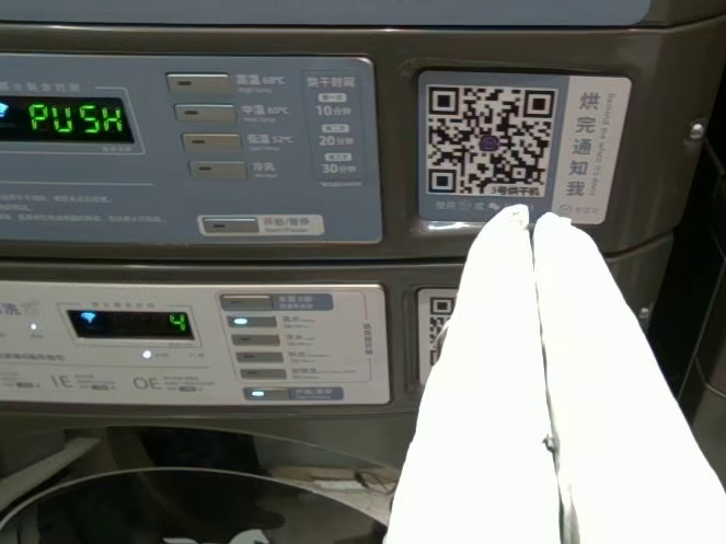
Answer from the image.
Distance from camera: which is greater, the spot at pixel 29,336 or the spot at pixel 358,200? the spot at pixel 29,336
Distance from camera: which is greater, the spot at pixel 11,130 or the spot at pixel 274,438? the spot at pixel 274,438
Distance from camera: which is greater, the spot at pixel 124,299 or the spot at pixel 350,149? the spot at pixel 124,299
